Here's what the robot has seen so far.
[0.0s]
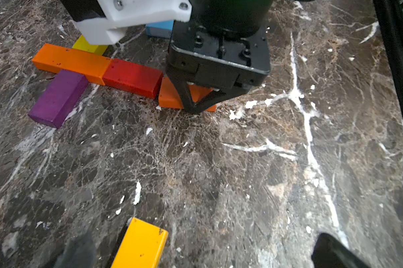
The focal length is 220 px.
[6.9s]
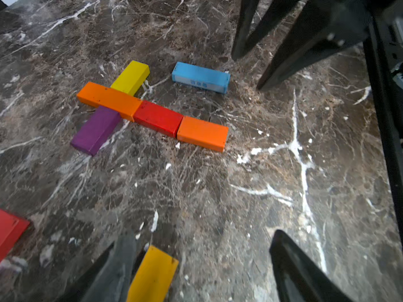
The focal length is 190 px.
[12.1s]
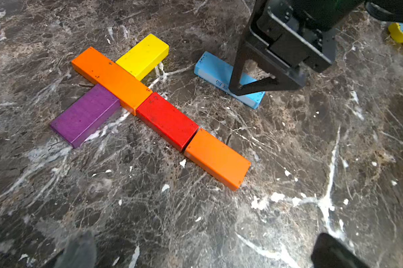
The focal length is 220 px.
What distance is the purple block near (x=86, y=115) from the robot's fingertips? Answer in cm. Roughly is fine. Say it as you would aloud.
seventeen centimetres
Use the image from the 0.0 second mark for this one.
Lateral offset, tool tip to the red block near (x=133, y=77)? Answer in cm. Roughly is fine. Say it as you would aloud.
seven centimetres left
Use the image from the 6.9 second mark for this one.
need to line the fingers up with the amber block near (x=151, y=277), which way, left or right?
left
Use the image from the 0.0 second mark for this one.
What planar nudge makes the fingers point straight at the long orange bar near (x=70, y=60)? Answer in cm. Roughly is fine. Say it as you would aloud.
fifteen centimetres left; three centimetres up
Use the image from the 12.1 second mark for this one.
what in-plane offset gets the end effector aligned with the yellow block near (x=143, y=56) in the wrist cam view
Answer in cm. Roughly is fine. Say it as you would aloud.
six centimetres left; three centimetres up
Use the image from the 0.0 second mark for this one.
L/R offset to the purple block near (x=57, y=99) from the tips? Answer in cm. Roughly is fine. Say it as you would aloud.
fourteen centimetres left
